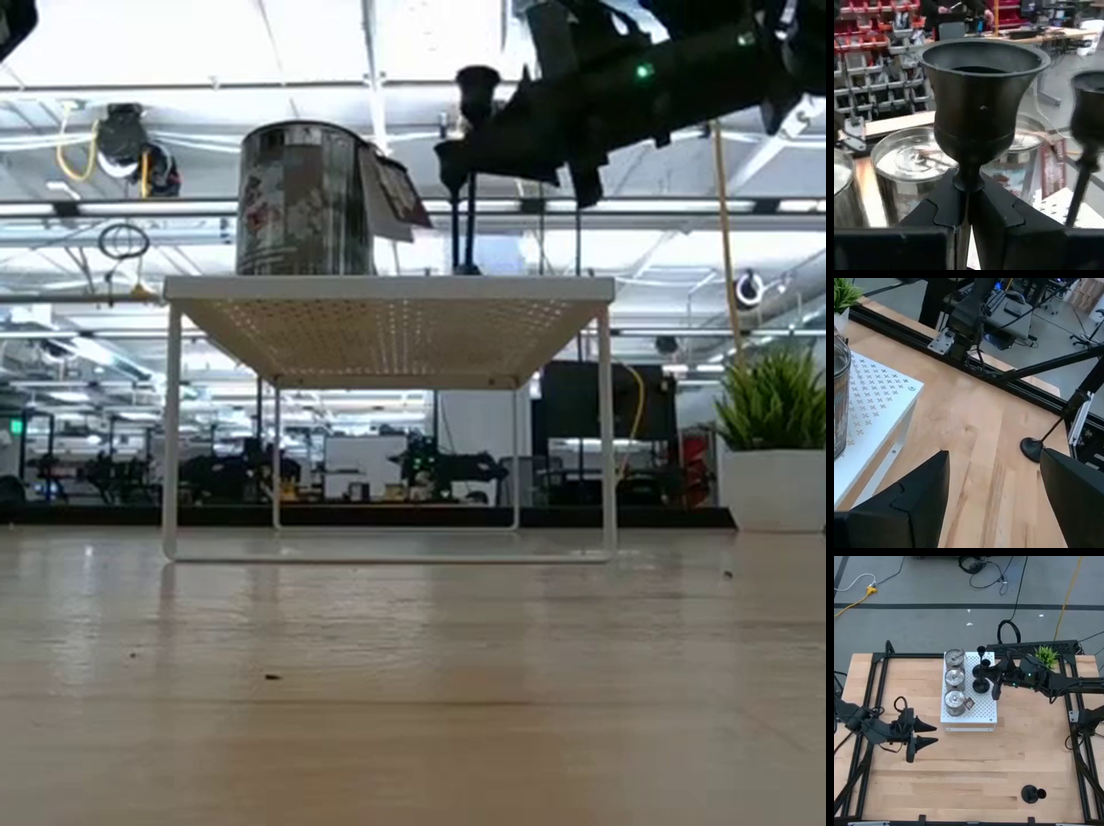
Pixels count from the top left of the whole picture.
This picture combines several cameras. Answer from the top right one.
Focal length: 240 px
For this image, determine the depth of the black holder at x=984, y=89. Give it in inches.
Approx. 2.7 in
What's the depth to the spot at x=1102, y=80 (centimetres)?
Approx. 11.8 cm
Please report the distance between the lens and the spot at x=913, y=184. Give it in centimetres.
Approx. 17.3 cm
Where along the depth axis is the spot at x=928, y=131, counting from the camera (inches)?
Approx. 9.1 in
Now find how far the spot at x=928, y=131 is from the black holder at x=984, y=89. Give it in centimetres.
Approx. 16.8 cm
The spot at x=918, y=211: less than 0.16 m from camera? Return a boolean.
True
